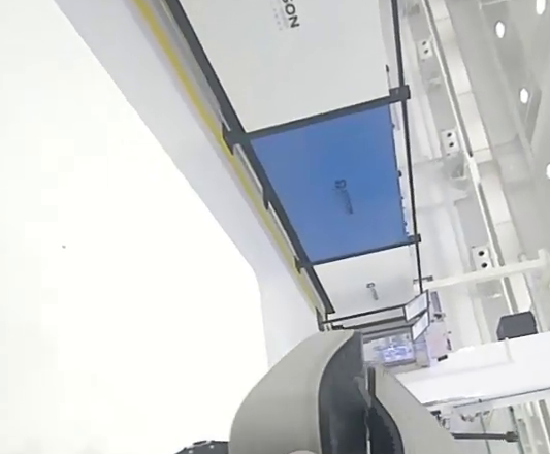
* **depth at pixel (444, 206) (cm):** 578
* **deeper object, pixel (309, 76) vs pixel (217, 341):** pixel (309, 76)
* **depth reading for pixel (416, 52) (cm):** 660
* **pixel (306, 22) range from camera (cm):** 247
